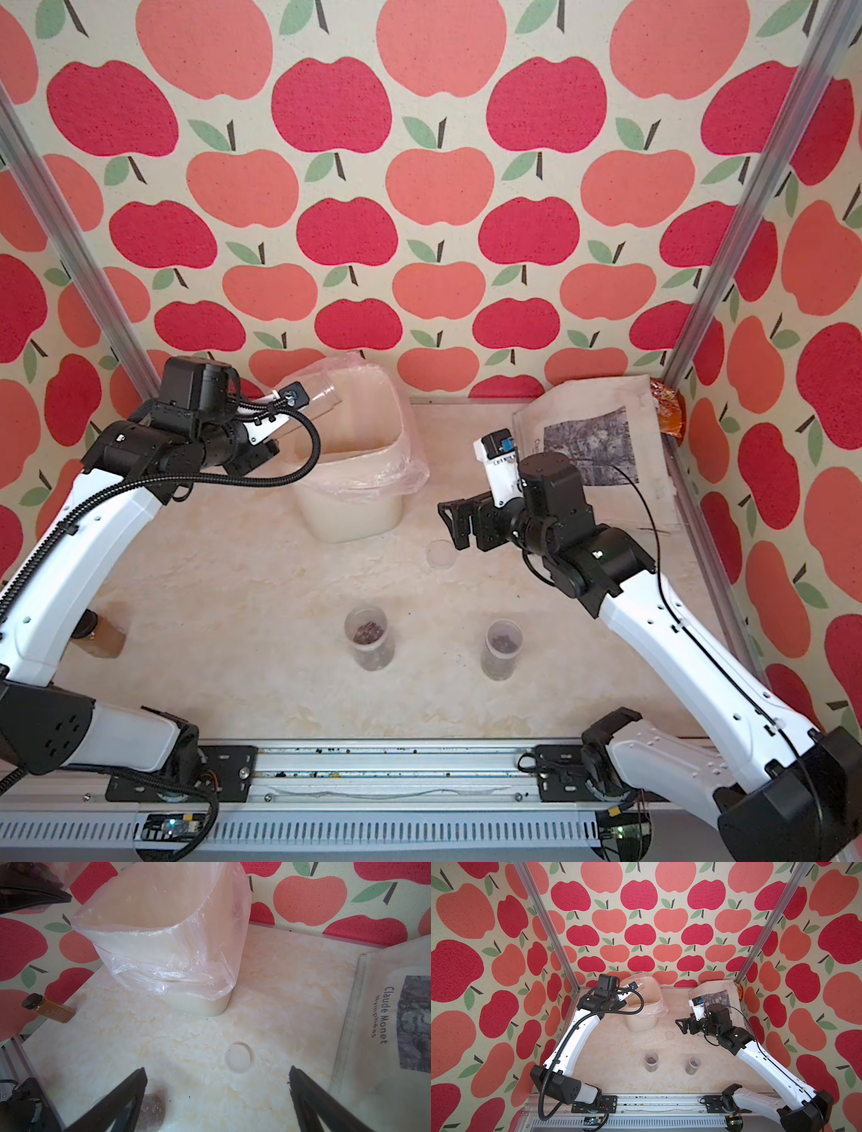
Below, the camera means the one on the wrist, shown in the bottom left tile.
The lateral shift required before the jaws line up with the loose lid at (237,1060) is 43 millimeters to the right.
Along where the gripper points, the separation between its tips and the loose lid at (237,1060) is 171 millimeters.
